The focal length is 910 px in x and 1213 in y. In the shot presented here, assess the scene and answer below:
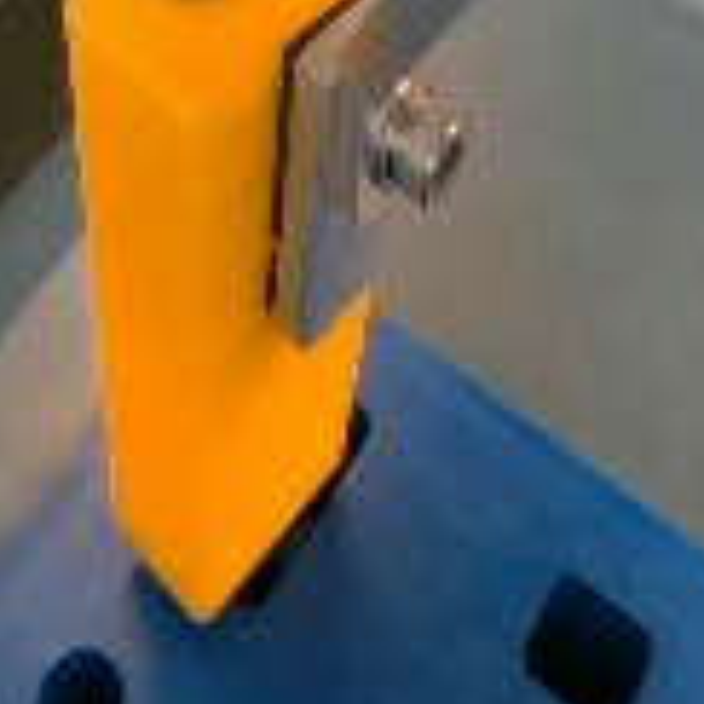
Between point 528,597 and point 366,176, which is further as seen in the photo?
point 528,597

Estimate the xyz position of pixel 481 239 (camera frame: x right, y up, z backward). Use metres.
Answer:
(0.044, 0.029, -0.327)

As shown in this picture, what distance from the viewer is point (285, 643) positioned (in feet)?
0.641

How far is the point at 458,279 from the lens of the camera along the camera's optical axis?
1.042 ft

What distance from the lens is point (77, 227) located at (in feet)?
1.026

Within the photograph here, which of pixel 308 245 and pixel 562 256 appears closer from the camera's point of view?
pixel 308 245

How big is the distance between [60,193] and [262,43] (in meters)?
0.219

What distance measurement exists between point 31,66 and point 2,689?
0.602ft

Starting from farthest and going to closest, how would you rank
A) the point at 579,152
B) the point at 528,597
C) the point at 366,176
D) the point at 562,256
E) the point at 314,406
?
the point at 579,152 → the point at 562,256 → the point at 528,597 → the point at 314,406 → the point at 366,176

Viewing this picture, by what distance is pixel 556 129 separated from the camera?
1.175ft

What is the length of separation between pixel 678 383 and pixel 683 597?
10.4cm

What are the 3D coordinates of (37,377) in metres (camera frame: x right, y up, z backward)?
(-0.101, -0.006, -0.281)

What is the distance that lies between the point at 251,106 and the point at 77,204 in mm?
217

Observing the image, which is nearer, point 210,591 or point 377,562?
point 210,591

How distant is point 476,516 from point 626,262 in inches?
5.48

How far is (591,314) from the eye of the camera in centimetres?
31.6

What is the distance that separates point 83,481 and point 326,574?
0.060m

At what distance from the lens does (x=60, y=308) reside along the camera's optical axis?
0.968 feet

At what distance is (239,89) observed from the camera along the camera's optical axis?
0.119 meters

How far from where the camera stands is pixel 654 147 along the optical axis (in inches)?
14.09

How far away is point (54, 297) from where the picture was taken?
0.297 meters

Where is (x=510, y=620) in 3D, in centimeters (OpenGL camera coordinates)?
(3.4, -4.4, -20.4)

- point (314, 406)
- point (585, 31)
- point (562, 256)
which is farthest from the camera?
point (585, 31)
